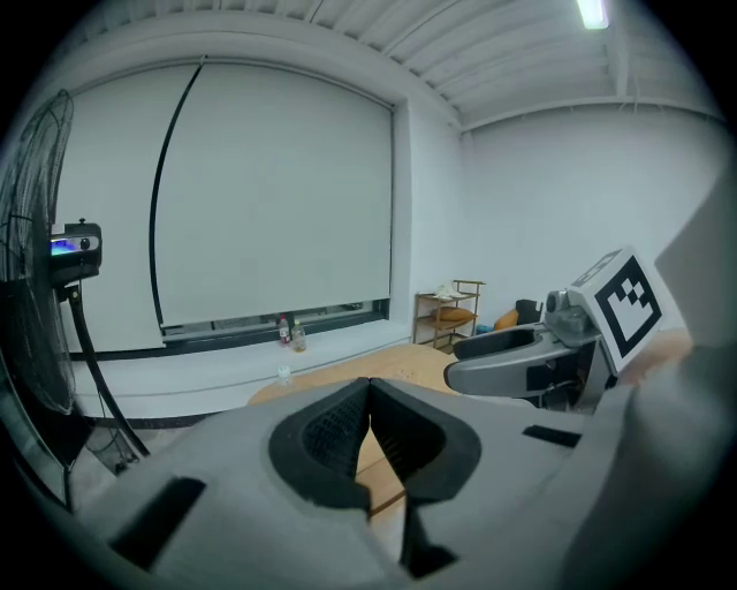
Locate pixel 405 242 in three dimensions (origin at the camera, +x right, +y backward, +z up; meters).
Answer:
(0.311, -1.440, 0.449)

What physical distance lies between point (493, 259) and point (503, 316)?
2.479 feet

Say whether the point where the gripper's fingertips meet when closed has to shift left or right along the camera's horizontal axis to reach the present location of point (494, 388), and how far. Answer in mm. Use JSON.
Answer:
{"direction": "right", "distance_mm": 89}

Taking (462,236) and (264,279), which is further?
(462,236)

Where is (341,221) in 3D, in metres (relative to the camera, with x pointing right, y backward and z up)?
(-0.213, -1.242, 0.550)

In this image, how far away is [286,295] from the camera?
1.111 meters

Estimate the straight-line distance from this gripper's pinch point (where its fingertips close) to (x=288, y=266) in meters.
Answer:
1.147

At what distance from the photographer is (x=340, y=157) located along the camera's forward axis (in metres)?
1.126

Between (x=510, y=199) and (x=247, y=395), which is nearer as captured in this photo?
(x=247, y=395)

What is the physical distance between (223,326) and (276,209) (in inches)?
38.63

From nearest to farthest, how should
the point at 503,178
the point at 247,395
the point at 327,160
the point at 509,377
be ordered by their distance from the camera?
the point at 509,377 < the point at 247,395 < the point at 327,160 < the point at 503,178

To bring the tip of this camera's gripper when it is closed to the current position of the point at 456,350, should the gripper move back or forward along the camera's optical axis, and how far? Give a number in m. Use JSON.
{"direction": "forward", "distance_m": 0.086}

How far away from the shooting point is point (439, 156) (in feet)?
4.753

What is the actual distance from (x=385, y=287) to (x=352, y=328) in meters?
0.479

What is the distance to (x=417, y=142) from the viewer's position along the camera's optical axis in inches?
49.66

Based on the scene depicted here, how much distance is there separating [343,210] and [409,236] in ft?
1.899

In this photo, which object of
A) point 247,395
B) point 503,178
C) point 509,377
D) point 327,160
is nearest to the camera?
point 509,377

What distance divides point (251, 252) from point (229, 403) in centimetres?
95.7

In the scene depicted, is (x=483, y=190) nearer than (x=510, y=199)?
No

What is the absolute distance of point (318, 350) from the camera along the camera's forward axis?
111.4 cm

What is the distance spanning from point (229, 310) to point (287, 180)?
36.23 inches

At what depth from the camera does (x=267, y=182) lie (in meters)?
0.900

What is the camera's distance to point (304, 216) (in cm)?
108.3

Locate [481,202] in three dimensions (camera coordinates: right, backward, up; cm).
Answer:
(133.3, -171.2, 110.2)

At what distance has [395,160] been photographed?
1.379 m

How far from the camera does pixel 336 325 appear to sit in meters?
1.502

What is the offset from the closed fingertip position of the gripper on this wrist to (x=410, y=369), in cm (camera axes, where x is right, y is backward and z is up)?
(19.5, -70.2, -31.8)
